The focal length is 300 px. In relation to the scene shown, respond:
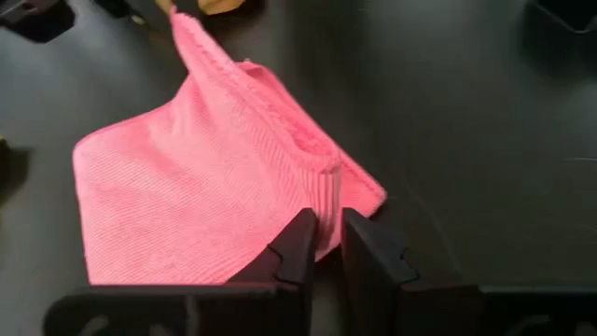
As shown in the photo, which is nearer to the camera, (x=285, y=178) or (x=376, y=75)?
(x=285, y=178)

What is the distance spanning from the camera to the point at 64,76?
0.298 meters

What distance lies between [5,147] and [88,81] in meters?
0.089

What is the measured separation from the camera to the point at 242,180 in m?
0.154

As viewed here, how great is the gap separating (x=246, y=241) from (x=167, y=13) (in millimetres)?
143

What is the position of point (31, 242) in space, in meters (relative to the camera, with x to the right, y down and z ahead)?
(-0.179, 0.047, 0.198)

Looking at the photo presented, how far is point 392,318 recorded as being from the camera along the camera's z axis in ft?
0.206

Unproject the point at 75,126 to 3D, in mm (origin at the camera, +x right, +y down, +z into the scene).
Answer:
(-190, -37, 252)

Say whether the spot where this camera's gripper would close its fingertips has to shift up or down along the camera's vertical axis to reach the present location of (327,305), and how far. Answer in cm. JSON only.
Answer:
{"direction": "down", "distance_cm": 4.1}

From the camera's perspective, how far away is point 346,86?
195mm

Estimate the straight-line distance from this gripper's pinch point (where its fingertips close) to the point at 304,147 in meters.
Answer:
0.042

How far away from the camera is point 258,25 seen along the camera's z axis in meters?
0.255

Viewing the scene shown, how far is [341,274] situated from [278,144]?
0.221ft

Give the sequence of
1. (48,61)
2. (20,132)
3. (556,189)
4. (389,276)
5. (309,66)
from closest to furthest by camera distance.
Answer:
(389,276) < (556,189) < (309,66) < (20,132) < (48,61)

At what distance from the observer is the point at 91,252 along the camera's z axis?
15.7 cm

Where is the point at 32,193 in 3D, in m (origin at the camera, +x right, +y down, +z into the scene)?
(-0.200, 0.017, 0.222)

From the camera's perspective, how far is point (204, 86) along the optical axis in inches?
6.80

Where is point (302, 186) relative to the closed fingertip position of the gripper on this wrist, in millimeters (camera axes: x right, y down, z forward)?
(-9, -12, 24)

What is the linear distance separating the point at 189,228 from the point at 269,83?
0.321 ft

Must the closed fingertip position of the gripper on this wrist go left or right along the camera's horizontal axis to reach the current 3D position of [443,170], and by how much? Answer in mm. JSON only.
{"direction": "right", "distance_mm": 62}

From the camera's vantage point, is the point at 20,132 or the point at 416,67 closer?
the point at 416,67

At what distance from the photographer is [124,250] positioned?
0.153 m

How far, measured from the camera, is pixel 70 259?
0.593 feet

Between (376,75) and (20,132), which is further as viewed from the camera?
(20,132)

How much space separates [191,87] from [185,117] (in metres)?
0.022

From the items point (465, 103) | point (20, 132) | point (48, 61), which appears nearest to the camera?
point (465, 103)

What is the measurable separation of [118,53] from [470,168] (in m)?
0.321
